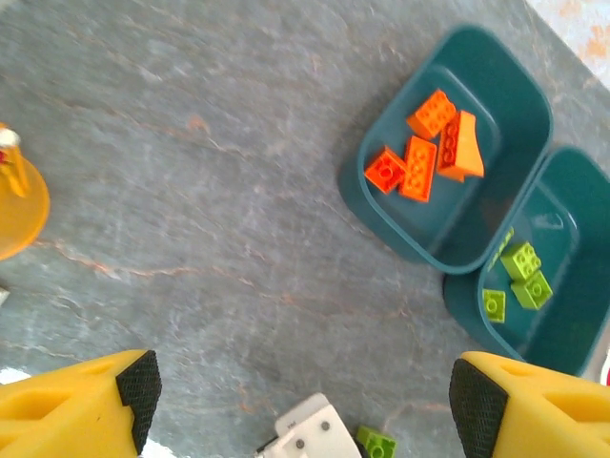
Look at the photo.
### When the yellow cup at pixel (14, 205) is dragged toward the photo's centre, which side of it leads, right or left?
Right.

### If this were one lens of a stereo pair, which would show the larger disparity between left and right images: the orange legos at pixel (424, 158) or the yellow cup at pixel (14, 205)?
The yellow cup.

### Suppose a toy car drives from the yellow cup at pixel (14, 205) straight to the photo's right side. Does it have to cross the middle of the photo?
Yes.

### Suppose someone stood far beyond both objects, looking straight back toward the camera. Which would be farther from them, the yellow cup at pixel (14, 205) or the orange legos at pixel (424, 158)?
The yellow cup.

